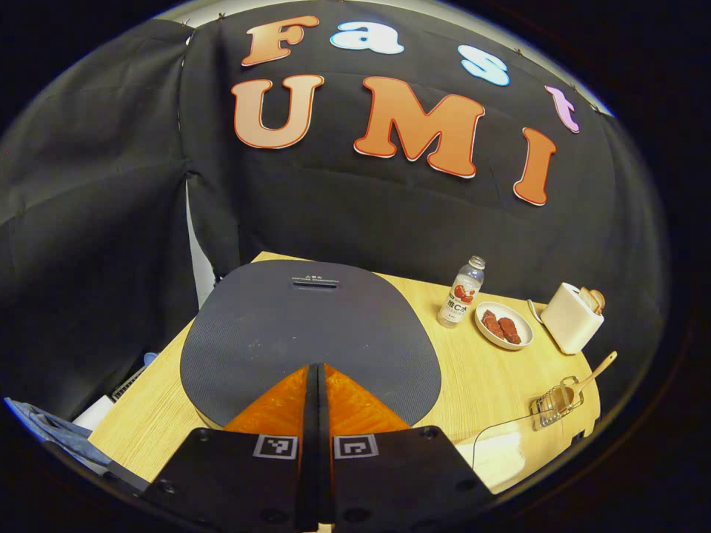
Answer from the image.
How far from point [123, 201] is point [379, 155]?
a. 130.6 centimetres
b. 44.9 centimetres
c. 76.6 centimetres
c. 76.6 centimetres
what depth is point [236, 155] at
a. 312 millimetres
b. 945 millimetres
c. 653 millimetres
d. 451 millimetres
c. 653 millimetres
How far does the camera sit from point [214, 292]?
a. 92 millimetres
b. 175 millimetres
b. 175 millimetres
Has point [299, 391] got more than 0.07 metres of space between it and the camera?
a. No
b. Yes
b. Yes
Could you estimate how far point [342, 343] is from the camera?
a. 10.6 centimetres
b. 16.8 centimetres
b. 16.8 centimetres
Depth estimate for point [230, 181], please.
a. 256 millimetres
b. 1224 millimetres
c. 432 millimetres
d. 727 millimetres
d. 727 millimetres
